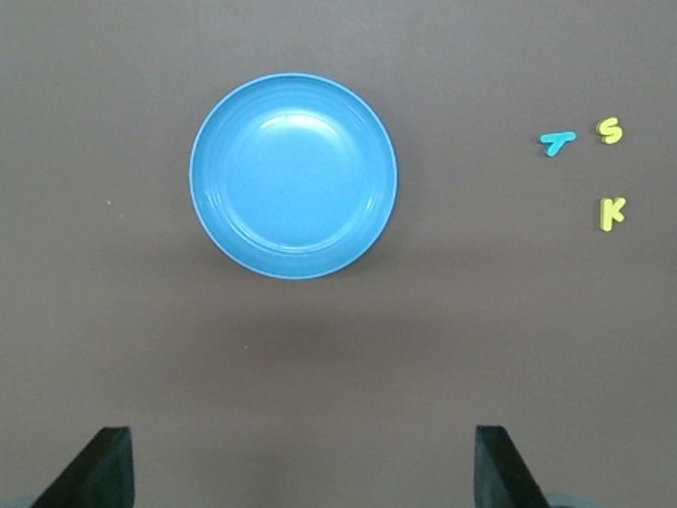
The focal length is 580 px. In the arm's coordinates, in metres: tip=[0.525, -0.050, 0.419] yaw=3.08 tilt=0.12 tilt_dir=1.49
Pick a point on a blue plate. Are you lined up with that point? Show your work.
Blue plate: at (294, 176)
Going straight down, the gripper lands at: (332, 196)
Gap right in the picture ≈ -0.037 m
Gap up in the picture ≈ 0.021 m
Picture right, in the arm's axes = (cos(yaw), sin(yaw)) = (cos(3.08), sin(3.08)) = (-0.998, 0.062)
Picture up, in the arm's axes = (-sin(yaw), cos(yaw)) = (-0.062, -0.998)
Move = gap right · picture right + gap up · picture up = -0.037 · (-0.998, 0.062) + 0.021 · (-0.062, -0.998) = (0.036, -0.023) m
Goal = tip + move = (0.525, -0.050) + (0.036, -0.023) = (0.561, -0.073) m
Length of the move = √(0.036² + (-0.023)²) = 0.043 m
Lined up (within 0.02 m)? 0.043 ≥ 0.02, so no
